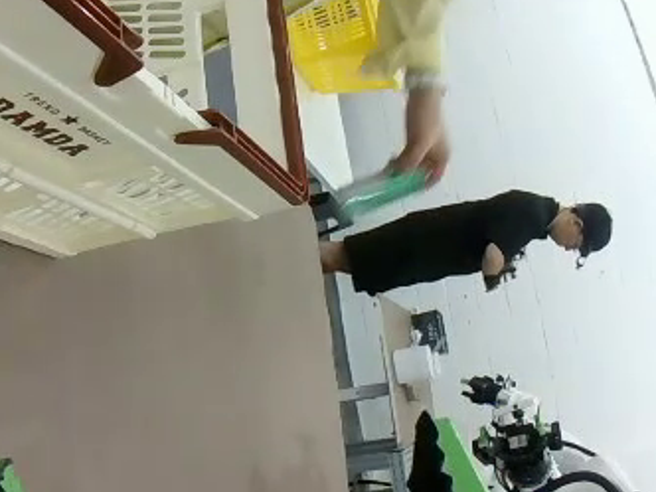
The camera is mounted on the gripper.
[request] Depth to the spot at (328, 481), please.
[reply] 1.10 meters.
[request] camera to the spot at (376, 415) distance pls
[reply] 3.93 meters.
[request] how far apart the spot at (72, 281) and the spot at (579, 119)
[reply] 4.53 meters.
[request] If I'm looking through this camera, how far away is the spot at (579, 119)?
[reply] 4.56 meters.
